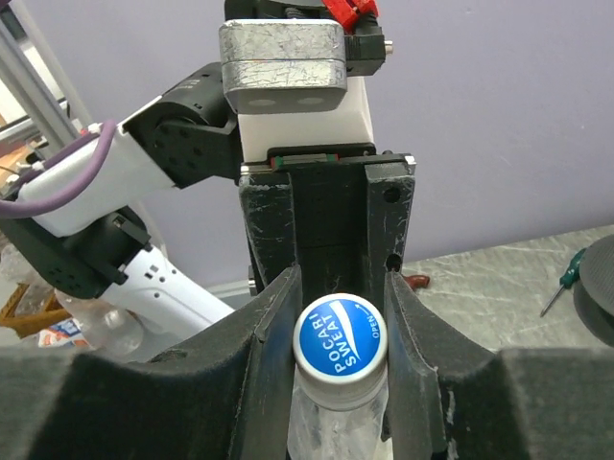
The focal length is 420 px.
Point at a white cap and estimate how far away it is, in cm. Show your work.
Position in the image: (339, 335)
Edge pixels: (340, 293), (340, 410)
Size in pixels = 410 - 293 = 117 px
True size ~ 3.4 cm
Depth = focal length * true size / size in pixels = 420 * 3.4 / 117 = 12.2 cm
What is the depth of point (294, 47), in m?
0.137
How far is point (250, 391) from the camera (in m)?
0.082
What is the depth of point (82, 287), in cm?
41.9
